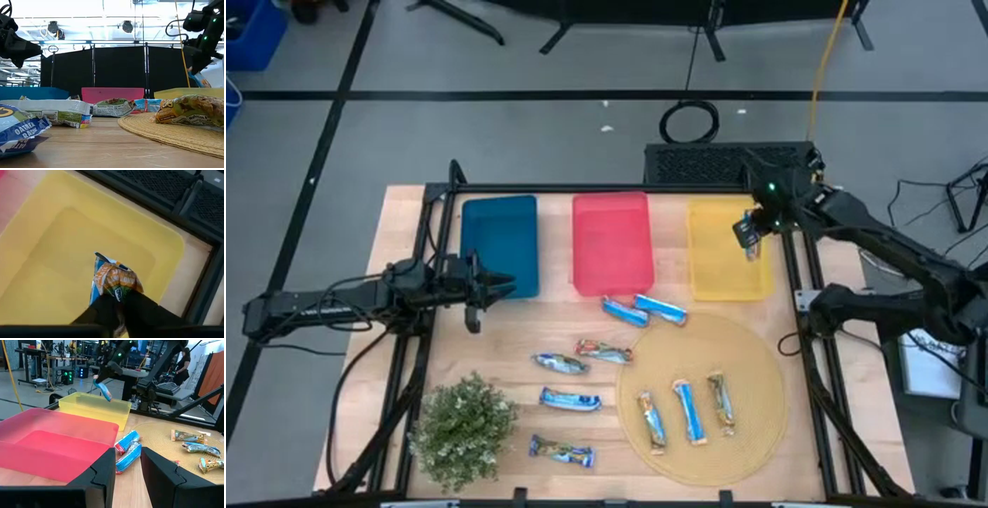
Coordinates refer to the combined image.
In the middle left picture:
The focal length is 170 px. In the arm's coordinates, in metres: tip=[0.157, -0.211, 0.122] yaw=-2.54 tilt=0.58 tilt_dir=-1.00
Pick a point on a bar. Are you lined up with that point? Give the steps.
Bar: at (115, 292)
Going straight down, the gripper lands at: (107, 296)
Offset right in the picture ≈ -0.004 m
Offset up in the picture ≈ -0.002 m
Picture right, in the arm's axes = (cos(yaw), sin(yaw)) = (cos(-2.54), sin(-2.54)) = (-0.824, -0.566)
Picture up, in the arm's axes = (-sin(yaw), cos(yaw)) = (0.566, -0.824)
Move = offset right × picture right + offset up × picture up = -0.004 × (-0.824, -0.566) + (-0.002) × (0.566, -0.824) = (0.002, 0.004) m
New position = tip + move = (0.157, -0.211) + (0.002, 0.004) = (0.159, -0.207) m
Length of the move = √(0.002² + 0.004²) = 0.004 m
Lined up (within 0.02 m)? 0.004 < 0.02, so yes
